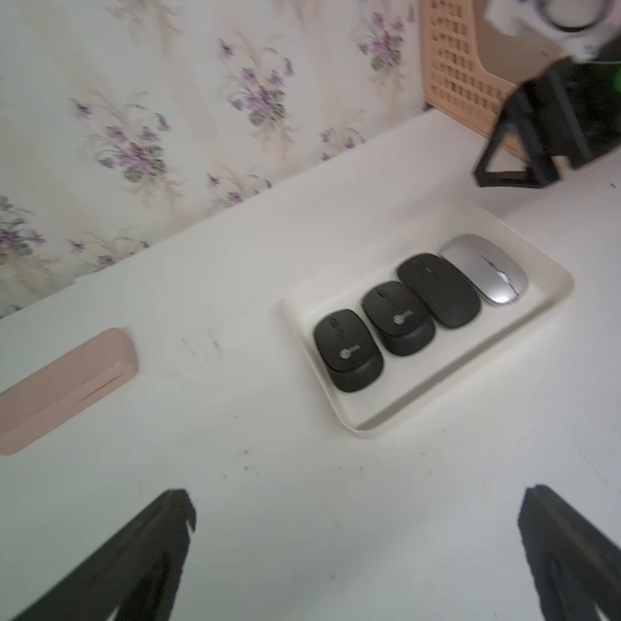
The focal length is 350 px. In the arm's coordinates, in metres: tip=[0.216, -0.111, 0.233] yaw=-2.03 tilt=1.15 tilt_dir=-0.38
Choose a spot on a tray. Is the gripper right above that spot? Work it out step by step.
Tray: at (410, 382)
Spot straight below the gripper: (407, 566)
Gap right in the picture ≈ 0.017 m
Gap up in the picture ≈ 0.144 m
Picture right, in the arm's axes = (cos(yaw), sin(yaw)) = (cos(-2.03), sin(-2.03)) = (-0.443, -0.896)
Picture up, in the arm's axes = (-sin(yaw), cos(yaw)) = (0.896, -0.443)
Move = gap right × picture right + gap up × picture up = 0.017 × (-0.443, -0.896) + 0.144 × (0.896, -0.443) = (0.121, -0.079) m
Goal = tip + move = (0.216, -0.111) + (0.121, -0.079) = (0.337, -0.190) m
Length of the move = √(0.121² + (-0.079)²) = 0.145 m
Lined up (within 0.02 m)? 0.145 ≥ 0.02, so no
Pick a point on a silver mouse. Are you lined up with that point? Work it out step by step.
Silver mouse: at (489, 268)
Spot straight below the gripper: (407, 566)
Gap right in the picture ≈ 0.123 m
Gap up in the picture ≈ 0.272 m
Picture right, in the arm's axes = (cos(yaw), sin(yaw)) = (cos(-2.03), sin(-2.03)) = (-0.443, -0.896)
Picture up, in the arm's axes = (-sin(yaw), cos(yaw)) = (0.896, -0.443)
Move = gap right × picture right + gap up × picture up = 0.123 × (-0.443, -0.896) + 0.272 × (0.896, -0.443) = (0.189, -0.231) m
Goal = tip + move = (0.216, -0.111) + (0.189, -0.231) = (0.405, -0.342) m
Length of the move = √(0.189² + (-0.231)²) = 0.298 m
Lined up (within 0.02 m)? 0.298 ≥ 0.02, so no
